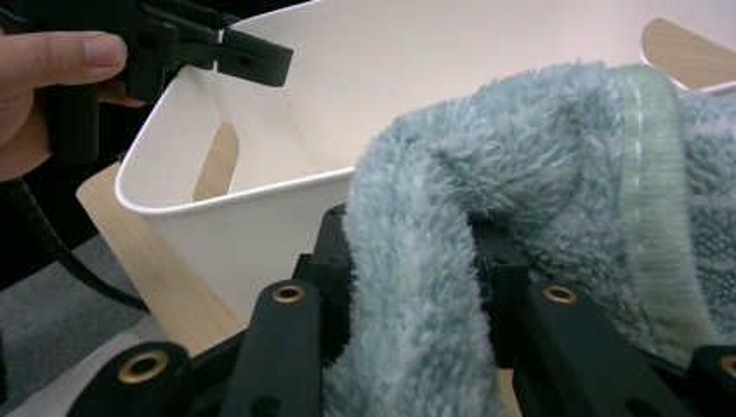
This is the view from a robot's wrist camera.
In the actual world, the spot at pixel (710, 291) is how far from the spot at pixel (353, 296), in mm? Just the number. 76
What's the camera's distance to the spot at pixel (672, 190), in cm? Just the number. 7.2
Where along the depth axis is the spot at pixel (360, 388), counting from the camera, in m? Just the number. 0.064
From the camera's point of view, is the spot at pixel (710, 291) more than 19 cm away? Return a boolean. False
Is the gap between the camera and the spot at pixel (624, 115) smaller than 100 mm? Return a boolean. True
